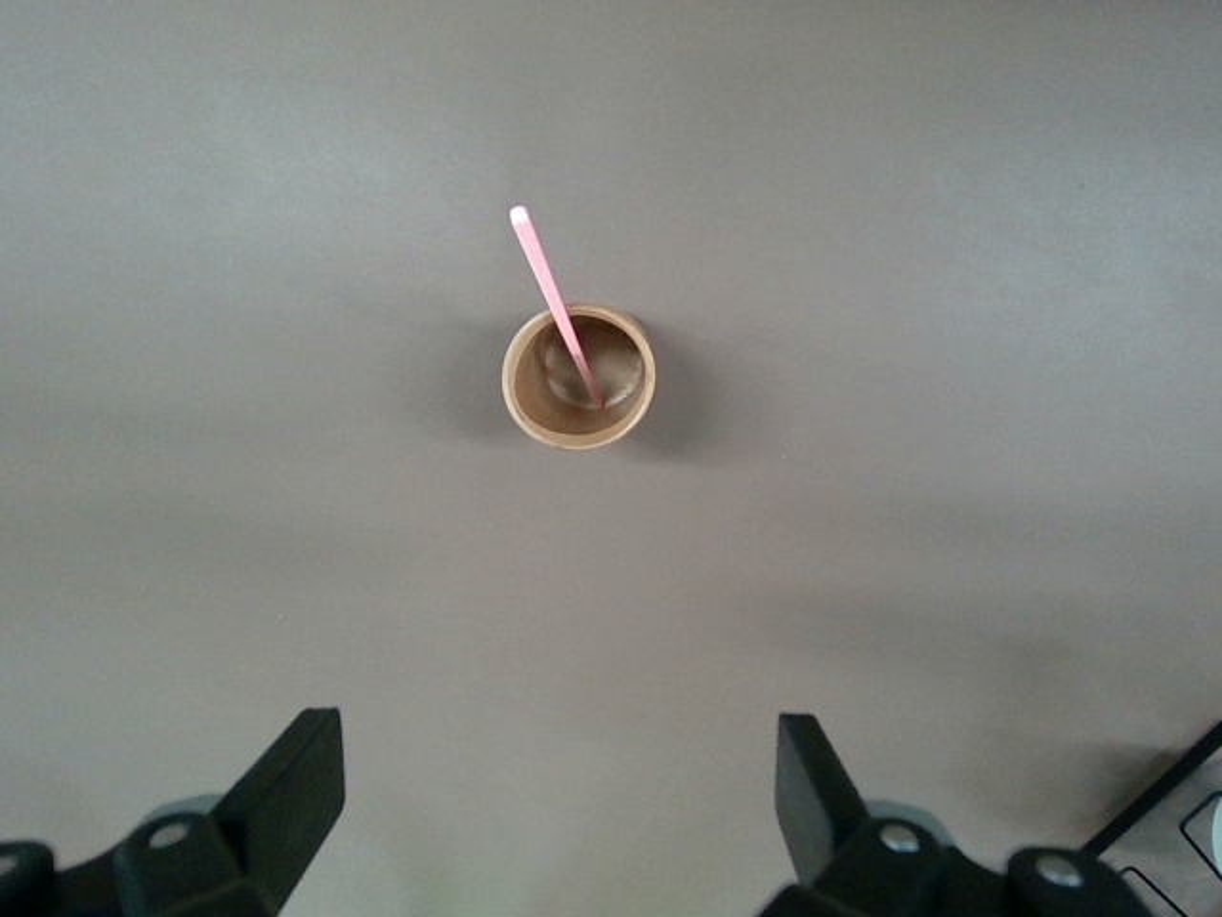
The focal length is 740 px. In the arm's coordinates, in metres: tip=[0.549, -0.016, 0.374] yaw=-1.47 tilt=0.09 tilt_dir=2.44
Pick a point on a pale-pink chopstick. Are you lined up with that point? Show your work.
Pale-pink chopstick: pixel (520, 218)
Where the gripper would land: (630, 449)
Offset right in the picture ≈ -0.037 m
Offset up in the picture ≈ 0.132 m
Picture right, in the arm's axes = (cos(yaw), sin(yaw)) = (cos(-1.47), sin(-1.47)) = (0.101, -0.995)
Picture up, in the arm's axes = (-sin(yaw), cos(yaw)) = (0.995, 0.101)
Move = offset right * picture right + offset up * picture up = -0.037 * (0.101, -0.995) + 0.132 * (0.995, 0.101) = (0.128, 0.050) m
Target = tip + move = (0.549, -0.016) + (0.128, 0.050) = (0.677, 0.034) m
Length of the move = sqrt(0.128^2 + 0.050^2) = 0.137 m
Lined up (within 0.02 m)? 0.137 >= 0.02, so no
